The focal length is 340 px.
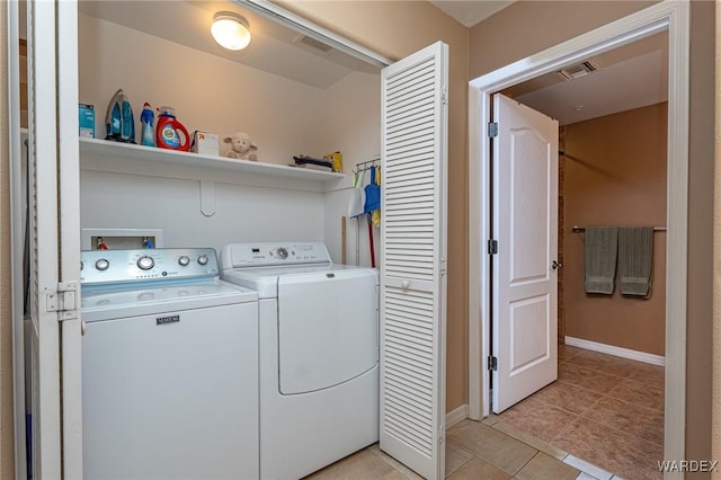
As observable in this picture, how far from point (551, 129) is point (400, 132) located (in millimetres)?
1638

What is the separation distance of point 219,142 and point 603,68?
8.94 ft

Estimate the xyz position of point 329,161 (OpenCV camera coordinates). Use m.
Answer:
(-0.24, -0.59, 2.61)

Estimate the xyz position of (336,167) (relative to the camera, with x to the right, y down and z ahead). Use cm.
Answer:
(-19, -56, 262)

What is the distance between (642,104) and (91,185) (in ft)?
14.5

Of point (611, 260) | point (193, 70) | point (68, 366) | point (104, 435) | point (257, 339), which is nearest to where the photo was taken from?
point (68, 366)

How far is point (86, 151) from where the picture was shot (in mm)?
1821

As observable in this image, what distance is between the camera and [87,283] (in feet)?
5.09

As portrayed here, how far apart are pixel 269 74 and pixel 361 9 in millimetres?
1114

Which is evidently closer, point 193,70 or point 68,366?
point 68,366

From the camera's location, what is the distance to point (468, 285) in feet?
7.47

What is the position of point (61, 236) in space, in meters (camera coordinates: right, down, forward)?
(-0.73, -0.01, 0.83)

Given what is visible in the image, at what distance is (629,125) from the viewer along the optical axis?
11.1 feet

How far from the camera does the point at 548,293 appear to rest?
270cm

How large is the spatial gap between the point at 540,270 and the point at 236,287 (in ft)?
7.16

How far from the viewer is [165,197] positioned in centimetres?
211

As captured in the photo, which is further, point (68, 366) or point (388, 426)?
point (388, 426)

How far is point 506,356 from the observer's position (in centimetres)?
233

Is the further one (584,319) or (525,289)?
(584,319)

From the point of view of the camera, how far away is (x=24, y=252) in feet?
3.52

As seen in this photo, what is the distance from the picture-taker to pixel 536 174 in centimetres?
258

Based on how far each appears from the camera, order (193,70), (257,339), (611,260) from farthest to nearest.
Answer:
(611,260) > (193,70) > (257,339)

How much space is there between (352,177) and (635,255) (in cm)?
287
